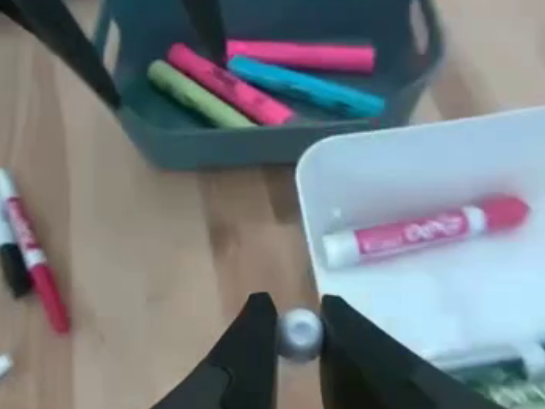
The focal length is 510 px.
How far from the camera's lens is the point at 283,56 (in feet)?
1.228

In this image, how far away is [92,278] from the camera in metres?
0.302

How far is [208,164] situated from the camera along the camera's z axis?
0.330 m

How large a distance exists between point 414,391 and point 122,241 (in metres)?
0.275

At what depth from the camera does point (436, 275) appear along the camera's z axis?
29.1 centimetres

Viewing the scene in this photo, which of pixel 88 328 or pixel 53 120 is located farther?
pixel 53 120

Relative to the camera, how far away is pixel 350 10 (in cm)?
37.4

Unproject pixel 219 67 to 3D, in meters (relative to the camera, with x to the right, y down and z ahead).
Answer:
(-0.039, -0.098, 0.368)

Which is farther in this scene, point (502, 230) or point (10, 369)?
point (502, 230)

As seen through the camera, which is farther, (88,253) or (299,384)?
(88,253)

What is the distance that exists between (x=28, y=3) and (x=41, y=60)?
0.308 m

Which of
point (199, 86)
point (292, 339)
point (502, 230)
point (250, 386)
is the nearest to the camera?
point (250, 386)

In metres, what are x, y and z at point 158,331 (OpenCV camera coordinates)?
(-0.065, 0.072, 0.281)

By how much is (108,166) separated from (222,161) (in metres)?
0.086

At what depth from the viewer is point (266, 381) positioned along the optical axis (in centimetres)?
6.8

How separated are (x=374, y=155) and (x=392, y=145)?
0.035 feet

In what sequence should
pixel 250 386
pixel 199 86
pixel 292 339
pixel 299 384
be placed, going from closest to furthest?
1. pixel 250 386
2. pixel 292 339
3. pixel 299 384
4. pixel 199 86

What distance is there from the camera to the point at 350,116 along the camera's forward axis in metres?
0.345

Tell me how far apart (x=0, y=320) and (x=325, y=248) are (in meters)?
0.196

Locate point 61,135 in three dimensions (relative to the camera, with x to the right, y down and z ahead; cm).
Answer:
(-15.6, -5.1, 36.8)

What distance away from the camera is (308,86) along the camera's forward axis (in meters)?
0.351

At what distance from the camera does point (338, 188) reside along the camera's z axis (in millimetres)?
285

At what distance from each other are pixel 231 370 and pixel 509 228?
274mm
